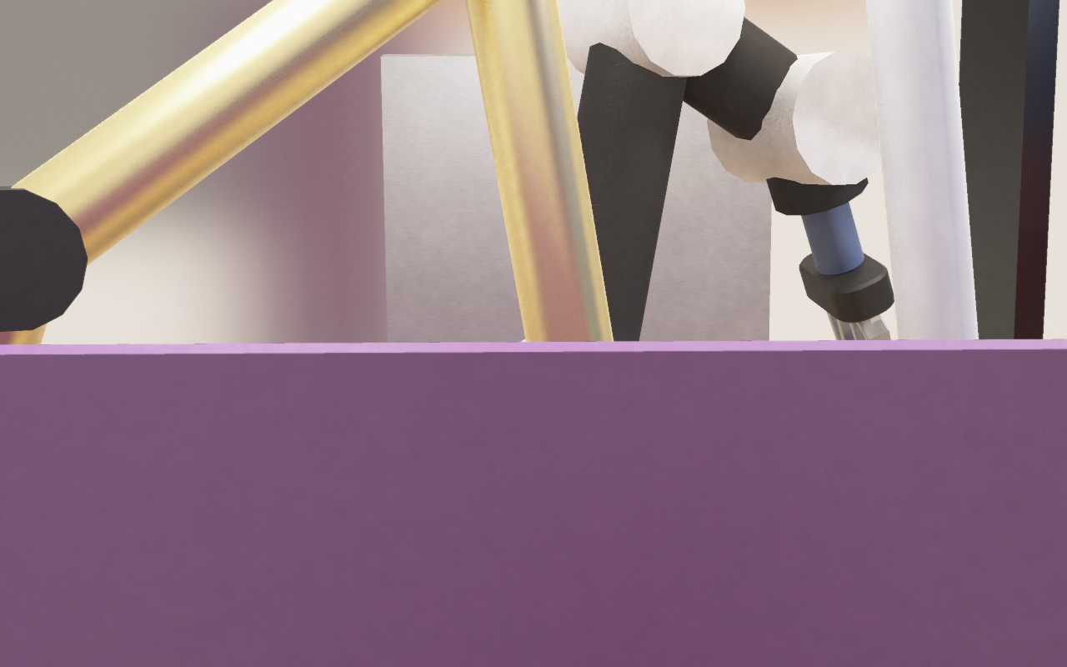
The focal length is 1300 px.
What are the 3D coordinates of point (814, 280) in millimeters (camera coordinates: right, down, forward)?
(253, -48, 1165)

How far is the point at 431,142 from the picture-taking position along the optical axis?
205.1 cm

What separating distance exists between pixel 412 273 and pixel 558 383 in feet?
5.595

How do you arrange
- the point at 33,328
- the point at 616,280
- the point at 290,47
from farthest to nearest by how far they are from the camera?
the point at 616,280
the point at 290,47
the point at 33,328

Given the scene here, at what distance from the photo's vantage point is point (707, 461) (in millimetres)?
395

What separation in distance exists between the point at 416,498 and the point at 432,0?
1.343ft

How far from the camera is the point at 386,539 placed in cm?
40.0

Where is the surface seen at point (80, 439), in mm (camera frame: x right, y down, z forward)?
(-139, 33, 397)

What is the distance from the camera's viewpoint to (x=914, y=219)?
0.888m

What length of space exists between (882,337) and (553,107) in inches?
20.09

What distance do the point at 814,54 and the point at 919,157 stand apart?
21.9cm

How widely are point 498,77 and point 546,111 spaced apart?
3.4 cm

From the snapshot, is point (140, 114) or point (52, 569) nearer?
point (52, 569)

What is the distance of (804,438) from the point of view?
1.290 ft

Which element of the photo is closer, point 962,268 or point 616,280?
point 962,268

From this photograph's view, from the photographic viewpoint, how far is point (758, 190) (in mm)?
2054

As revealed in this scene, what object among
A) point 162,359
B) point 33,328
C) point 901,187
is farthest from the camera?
point 901,187

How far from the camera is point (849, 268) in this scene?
1.145 m

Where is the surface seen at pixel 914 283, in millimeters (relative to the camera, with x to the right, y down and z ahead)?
(265, -35, 903)

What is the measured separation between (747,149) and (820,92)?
83mm

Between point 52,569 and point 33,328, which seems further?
point 33,328

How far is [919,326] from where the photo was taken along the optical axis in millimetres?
911

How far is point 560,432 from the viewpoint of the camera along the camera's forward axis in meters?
0.394
